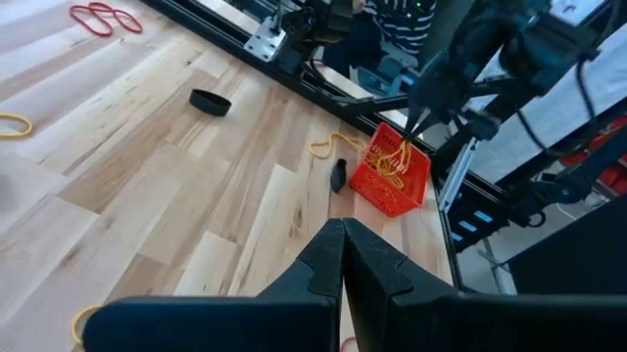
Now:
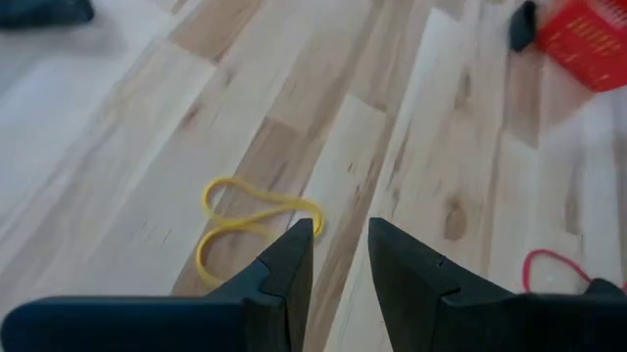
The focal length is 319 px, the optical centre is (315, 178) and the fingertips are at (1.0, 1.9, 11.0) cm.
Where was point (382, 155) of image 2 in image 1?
[231, 276]
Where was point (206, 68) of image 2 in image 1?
[88, 217]
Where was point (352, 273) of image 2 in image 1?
out of view
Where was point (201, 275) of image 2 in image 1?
out of view
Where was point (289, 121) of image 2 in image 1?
[156, 256]
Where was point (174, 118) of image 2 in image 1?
[54, 261]
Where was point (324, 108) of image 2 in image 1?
[186, 243]
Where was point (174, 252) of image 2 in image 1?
out of view
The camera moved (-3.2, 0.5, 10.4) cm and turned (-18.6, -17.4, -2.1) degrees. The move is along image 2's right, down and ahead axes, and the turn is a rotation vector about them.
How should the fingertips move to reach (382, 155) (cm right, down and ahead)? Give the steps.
In image 1: (231, 276)
Lens distortion: small
With the camera's turn undone = (231, 276) rotated by (18.6, 17.4, 2.1) degrees = (331, 166)
Shift in x = 331 − 382 = -51 px
Pixels from centre = 331 − 315 = 16 px
Depth = (focal length × move right − pixels from centre × move ahead) ÷ shift = (319 × (-3.2) − 16 × 10.4) ÷ (-51) = (-1020.8 − 166.4) ÷ (-51) = -1187.2 ÷ (-51) = 23.3 cm
Right of the camera = (x − centre x) × depth ÷ focal length = (382 − 315) × 23.3 ÷ 319 = 4.9 cm
Down from the camera = (y − centre y) × depth ÷ focal length = (155 − 178) × 23.3 ÷ 319 = -1.7 cm
Offset = (right, down, depth) − fingertips = (4.9, -1.7, 23.3) − (1.0, 1.9, 11.0) = (3.9, -3.6, 12.3) cm
Between the fingers? no
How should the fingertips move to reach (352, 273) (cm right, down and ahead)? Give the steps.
In image 1: out of view, so can't triangulate
Depth by eye ≈ 19.3 cm
Right of the camera = (x − centre x) × depth ÷ focal length = (352 − 315) × 19.3 ÷ 319 = 2.2 cm
Down from the camera = (y − centre y) × depth ÷ focal length = (273 − 178) × 19.3 ÷ 319 = 5.7 cm
Offset = (right, down, depth) − fingertips = (2.2, 5.7, 19.3) − (1.0, 1.9, 11.0) = (1.2, 3.8, 8.3) cm
Between the fingers? no
